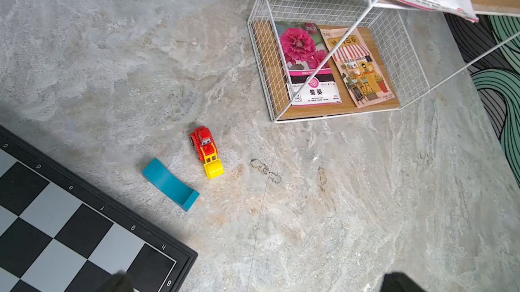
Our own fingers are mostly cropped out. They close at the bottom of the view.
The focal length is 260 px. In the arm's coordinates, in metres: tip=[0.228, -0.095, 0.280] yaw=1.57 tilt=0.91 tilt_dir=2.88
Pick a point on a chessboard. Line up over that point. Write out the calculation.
Chessboard: pixel (10, 237)
Spot straight below the gripper: (192, 266)
Offset right in the image ≈ -0.183 m
Offset up in the image ≈ 0.026 m
Image right, in the arm's axes = (cos(yaw), sin(yaw)) = (cos(1.57), sin(1.57)) = (0.001, 1.000)
Image up, in the arm's axes = (-sin(yaw), cos(yaw)) = (-1.000, 0.001)
Move = offset right × image right + offset up × image up = -0.183 × (0.001, 1.000) + 0.026 × (-1.000, 0.001) = (-0.026, -0.183) m
Target = tip + move = (0.228, -0.095) + (-0.026, -0.183) = (0.202, -0.278) m
Distance to move = √((-0.026)² + (-0.183)²) = 0.185 m
Lined up already (within 0.02 m)? 0.185 ≥ 0.02, so no
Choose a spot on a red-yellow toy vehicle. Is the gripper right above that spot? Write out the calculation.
Red-yellow toy vehicle: pixel (201, 138)
Spot straight below the gripper: (192, 266)
Offset right in the image ≈ -0.002 m
Offset up in the image ≈ 0.155 m
Image right, in the arm's axes = (cos(yaw), sin(yaw)) = (cos(1.57), sin(1.57)) = (0.001, 1.000)
Image up, in the arm's axes = (-sin(yaw), cos(yaw)) = (-1.000, 0.001)
Move = offset right × image right + offset up × image up = -0.002 × (0.001, 1.000) + 0.155 × (-1.000, 0.001) = (-0.155, -0.002) m
Target = tip + move = (0.228, -0.095) + (-0.155, -0.002) = (0.073, -0.097) m
Distance to move = √((-0.155)² + (-0.002)²) = 0.155 m
Lined up (within 0.02 m)? 0.155 ≥ 0.02, so no
